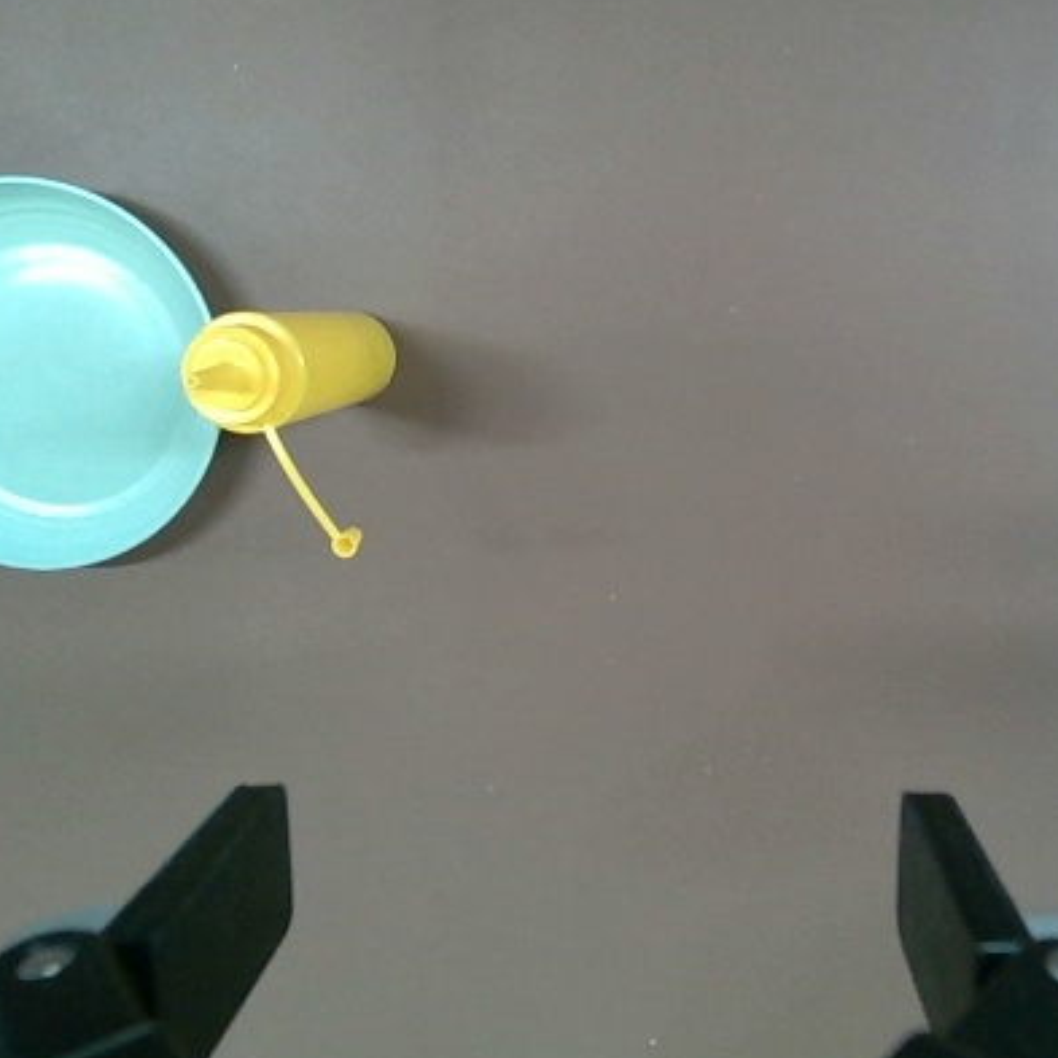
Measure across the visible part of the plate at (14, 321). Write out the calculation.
Real span ~ 19.7 cm
Edges: (9, 179), (35, 569)
Apparent span = sqrt((35 - 9)**2 + (569 - 179)**2) = 391 px
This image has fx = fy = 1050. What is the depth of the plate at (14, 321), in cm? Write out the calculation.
Depth = focal length * real span / apparent span = 1050 * 19.7 / 391 = 52.9 cm
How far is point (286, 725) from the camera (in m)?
0.569
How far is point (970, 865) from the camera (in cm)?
12.5
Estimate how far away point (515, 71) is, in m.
0.520
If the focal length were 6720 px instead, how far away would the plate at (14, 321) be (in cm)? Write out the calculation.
Depth = focal length * real span / apparent span = 6720 * 19.7 / 391 = 338.6 cm
